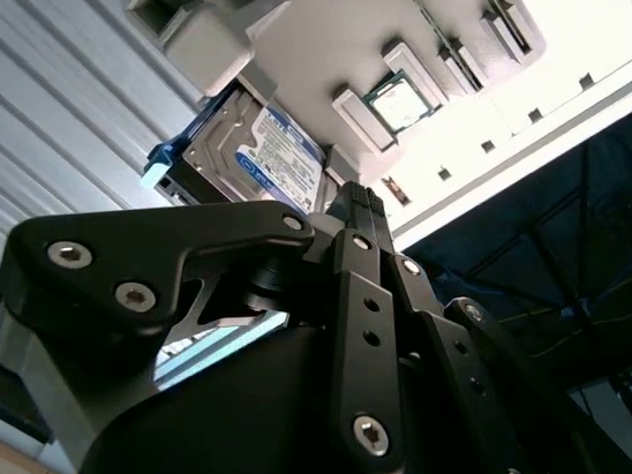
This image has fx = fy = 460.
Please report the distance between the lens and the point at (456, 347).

around 9.2 cm

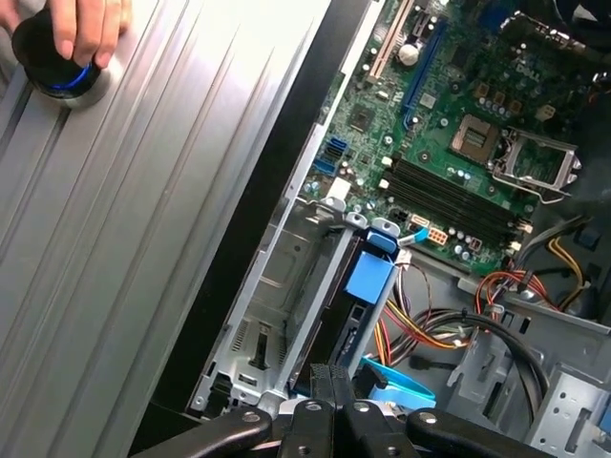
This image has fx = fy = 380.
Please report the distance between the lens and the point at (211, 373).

around 20.7 cm

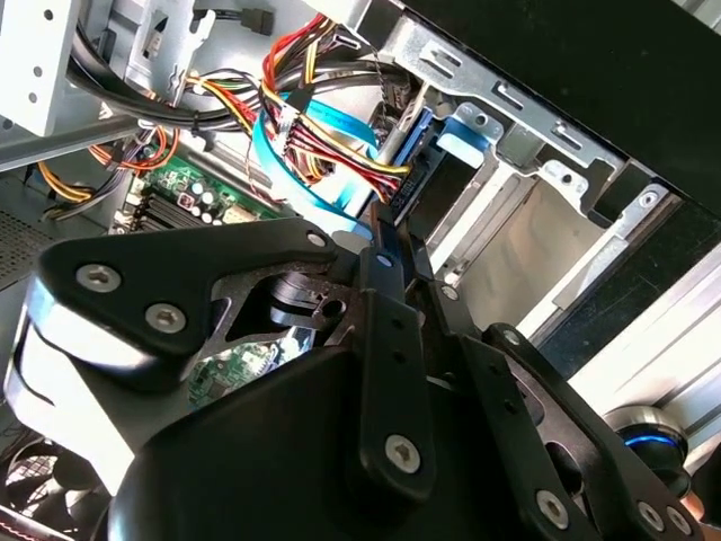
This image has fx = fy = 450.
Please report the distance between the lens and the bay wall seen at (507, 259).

around 27.3 cm

